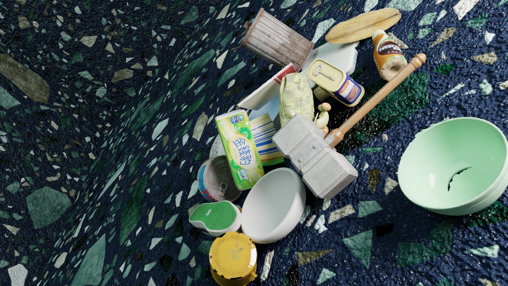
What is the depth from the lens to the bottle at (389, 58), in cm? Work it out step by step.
Edges: (374, 31), (396, 74)
True size parallel to the image plane ≈ 11.0 cm
Size in pixels = √((396 − 374)² + (74 − 31)²) = 48 px
Focal length ≈ 360 px
Distance from the camera = focal length × true size / size in pixels = 360 × 11.0 / 48 = 82.5 cm
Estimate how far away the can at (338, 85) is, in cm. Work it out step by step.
Edges: (309, 65), (361, 98)
True size parallel to the image plane ≈ 14.6 cm
Size in pixels = √((361 − 309)² + (98 − 65)²) = 62 px
Distance from the camera = focal length × true size / size in pixels = 360 × 14.6 / 62 = 84.8 cm
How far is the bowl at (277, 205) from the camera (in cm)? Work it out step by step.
Edges: (273, 170), (273, 242)
True size parallel to the image plane ≈ 15.9 cm
Size in pixels = 242 − 170 = 72 px
Distance from the camera = focal length × true size / size in pixels = 360 × 15.9 / 72 = 79.5 cm
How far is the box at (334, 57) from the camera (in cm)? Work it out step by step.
Edges: (301, 73), (358, 41)
True size parallel to the image plane ≈ 18.7 cm
Size in pixels = √((358 − 301)² + (73 − 41)²) = 65 px
Distance from the camera = focal length × true size / size in pixels = 360 × 18.7 / 65 = 103.6 cm
